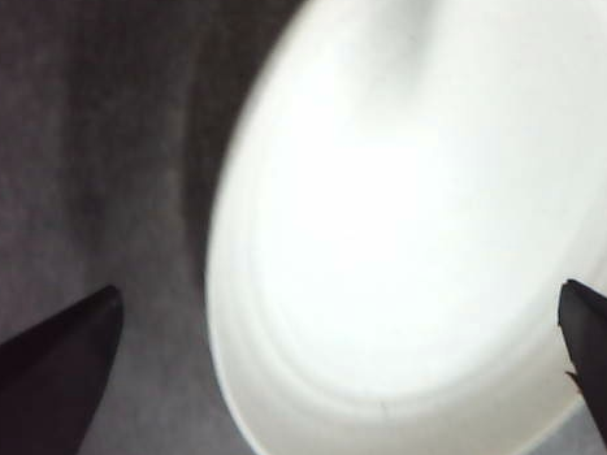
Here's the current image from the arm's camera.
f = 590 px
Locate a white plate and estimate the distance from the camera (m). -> x=463, y=170, 0.200 m
